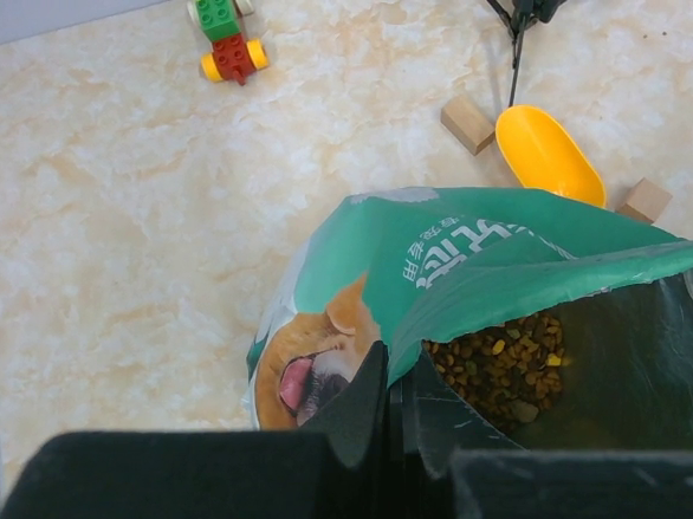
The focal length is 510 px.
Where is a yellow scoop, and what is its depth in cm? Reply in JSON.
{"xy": [542, 153], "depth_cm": 43.9}
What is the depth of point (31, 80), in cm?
53.8
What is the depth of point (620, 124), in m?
0.489
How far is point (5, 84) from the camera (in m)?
0.539
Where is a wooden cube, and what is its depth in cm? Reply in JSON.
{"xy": [649, 198], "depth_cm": 44.7}
